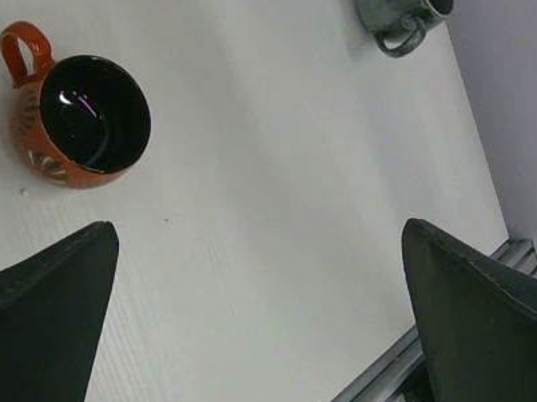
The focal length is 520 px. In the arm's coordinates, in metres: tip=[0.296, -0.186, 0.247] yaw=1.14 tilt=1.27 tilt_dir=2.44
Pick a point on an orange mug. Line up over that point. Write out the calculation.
Orange mug: pixel (79, 118)
Spot straight below the gripper: (16, 283)
Error right in the picture ≈ 0.021 m
Error up in the picture ≈ 0.109 m
Picture right, in the arm's axes = (cos(yaw), sin(yaw)) = (cos(1.14), sin(1.14)) = (0.418, 0.909)
Picture up, in the arm's axes = (-sin(yaw), cos(yaw)) = (-0.909, 0.418)
Move = error right · picture right + error up · picture up = 0.021 · (0.418, 0.909) + 0.109 · (-0.909, 0.418) = (-0.090, 0.065) m
New position = tip + move = (0.296, -0.186) + (-0.090, 0.065) = (0.206, -0.121) m
Distance to move = √((-0.090)² + 0.065²) = 0.111 m
Already lined up (within 0.02 m)? 0.111 ≥ 0.02, so no
